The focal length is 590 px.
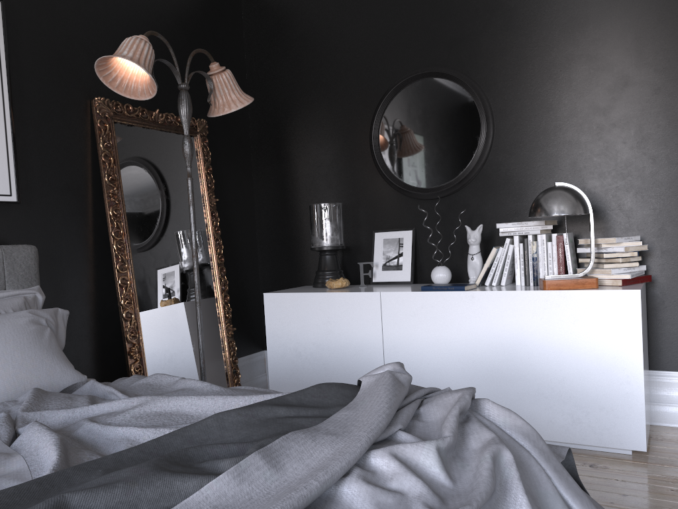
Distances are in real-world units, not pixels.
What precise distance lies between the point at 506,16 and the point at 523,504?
133 inches

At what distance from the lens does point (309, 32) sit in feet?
15.1

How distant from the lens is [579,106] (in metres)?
3.68

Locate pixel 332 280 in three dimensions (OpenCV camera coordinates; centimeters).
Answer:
(-5, 10, 421)

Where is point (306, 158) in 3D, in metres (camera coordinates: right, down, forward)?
(-0.26, -0.86, 4.70)

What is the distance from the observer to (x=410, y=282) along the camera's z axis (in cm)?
420

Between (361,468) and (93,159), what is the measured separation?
2.93m

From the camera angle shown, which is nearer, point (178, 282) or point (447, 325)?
point (447, 325)

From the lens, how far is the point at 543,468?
1629 millimetres

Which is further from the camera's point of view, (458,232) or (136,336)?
(458,232)

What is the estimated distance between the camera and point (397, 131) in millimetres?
4264

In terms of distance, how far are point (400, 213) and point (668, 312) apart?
185cm

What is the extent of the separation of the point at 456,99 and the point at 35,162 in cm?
268

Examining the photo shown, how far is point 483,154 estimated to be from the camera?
156 inches

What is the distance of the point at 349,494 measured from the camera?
4.29 ft

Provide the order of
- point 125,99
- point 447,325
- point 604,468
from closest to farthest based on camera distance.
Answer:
1. point 604,468
2. point 447,325
3. point 125,99

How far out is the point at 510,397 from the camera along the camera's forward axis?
3.36 m

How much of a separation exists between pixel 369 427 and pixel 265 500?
383 millimetres

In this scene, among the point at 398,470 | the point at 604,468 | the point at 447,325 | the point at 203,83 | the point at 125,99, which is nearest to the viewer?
the point at 398,470

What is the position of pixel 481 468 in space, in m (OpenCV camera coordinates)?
(0.35, 0.50, 1.45)

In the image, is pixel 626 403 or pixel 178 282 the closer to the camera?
pixel 626 403

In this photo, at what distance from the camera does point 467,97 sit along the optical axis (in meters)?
3.99

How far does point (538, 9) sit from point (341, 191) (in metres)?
1.83
